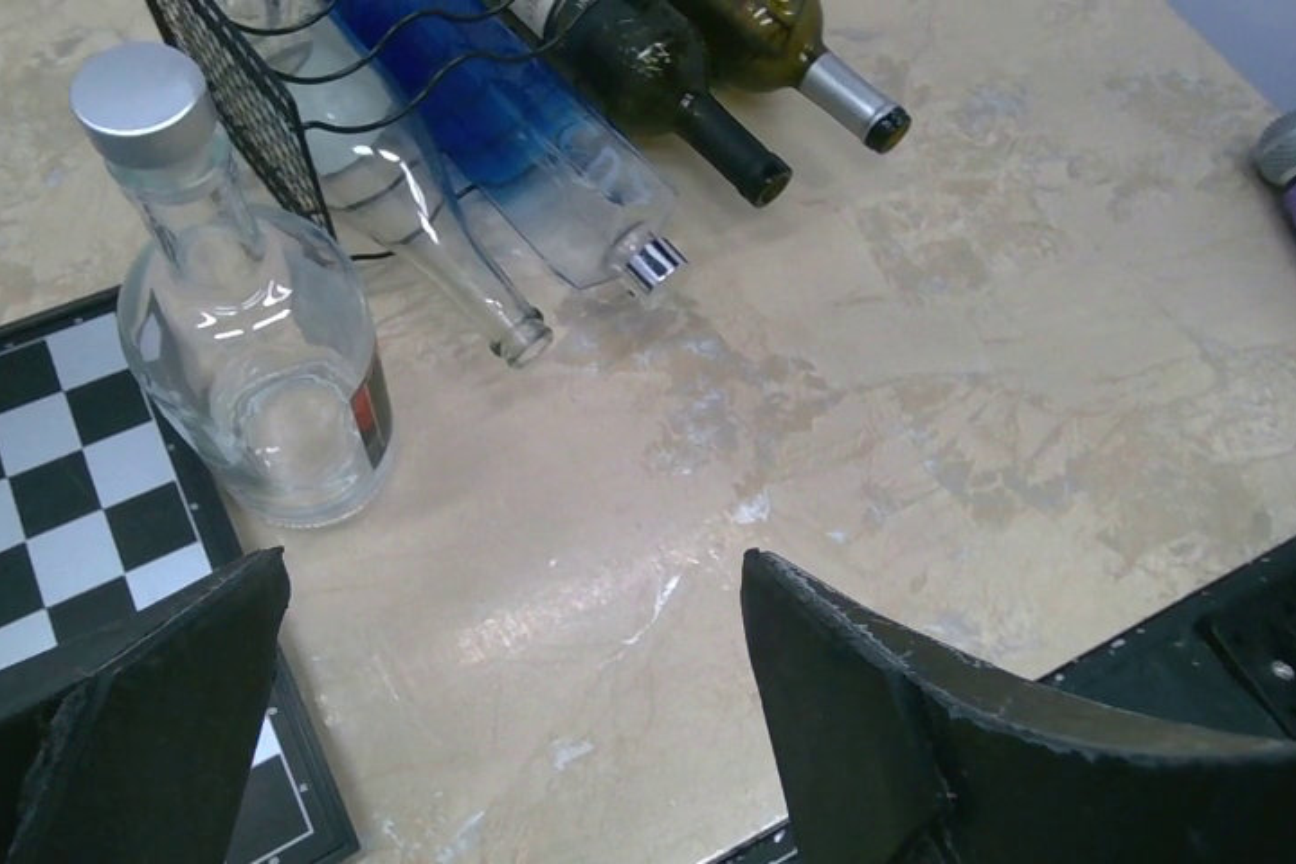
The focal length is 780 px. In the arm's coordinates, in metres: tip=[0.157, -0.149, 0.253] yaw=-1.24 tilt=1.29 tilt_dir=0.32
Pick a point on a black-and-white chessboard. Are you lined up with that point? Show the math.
Black-and-white chessboard: at (0, 504)
Going straight down, the gripper lands at: (498, 709)
Gap right in the image ≈ -0.241 m
Gap up in the image ≈ 0.086 m
Image right, in the arm's axes = (cos(yaw), sin(yaw)) = (cos(-1.24), sin(-1.24)) = (0.325, -0.946)
Image up, in the arm's axes = (-sin(yaw), cos(yaw)) = (0.946, 0.325)
Move = gap right × image right + gap up × image up = -0.241 × (0.325, -0.946) + 0.086 × (0.946, 0.325) = (0.003, 0.256) m
Target = tip + move = (0.157, -0.149) + (0.003, 0.256) = (0.160, 0.107) m
Distance to move = √(0.003² + 0.256²) = 0.256 m
Lined up (within 0.02 m)? 0.256 ≥ 0.02, so no
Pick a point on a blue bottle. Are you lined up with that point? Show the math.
Blue bottle: at (578, 189)
Going straight down, the gripper lands at: (498, 709)
Gap right in the image ≈ 0.032 m
Gap up in the image ≈ 0.256 m
Image right, in the arm's axes = (cos(yaw), sin(yaw)) = (cos(-1.24), sin(-1.24)) = (0.325, -0.946)
Image up, in the arm's axes = (-sin(yaw), cos(yaw)) = (0.946, 0.325)
Move = gap right × image right + gap up × image up = 0.032 × (0.325, -0.946) + 0.256 × (0.946, 0.325) = (0.253, 0.053) m
Target = tip + move = (0.157, -0.149) + (0.253, 0.053) = (0.410, -0.096) m
Distance to move = √(0.253² + 0.053²) = 0.258 m
Lined up (within 0.02 m)? 0.258 ≥ 0.02, so no
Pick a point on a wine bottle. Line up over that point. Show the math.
Wine bottle: at (630, 54)
Going straight down, the gripper lands at: (498, 709)
Gap right in the image ≈ 0.064 m
Gap up in the image ≈ 0.363 m
Image right, in the arm's axes = (cos(yaw), sin(yaw)) = (cos(-1.24), sin(-1.24)) = (0.325, -0.946)
Image up, in the arm's axes = (-sin(yaw), cos(yaw)) = (0.946, 0.325)
Move = gap right × image right + gap up × image up = 0.064 × (0.325, -0.946) + 0.363 × (0.946, 0.325) = (0.364, 0.057) m
Target = tip + move = (0.157, -0.149) + (0.364, 0.057) = (0.521, -0.092) m
Distance to move = √(0.364² + 0.057²) = 0.368 m
Lined up already (within 0.02 m)? 0.368 ≥ 0.02, so no
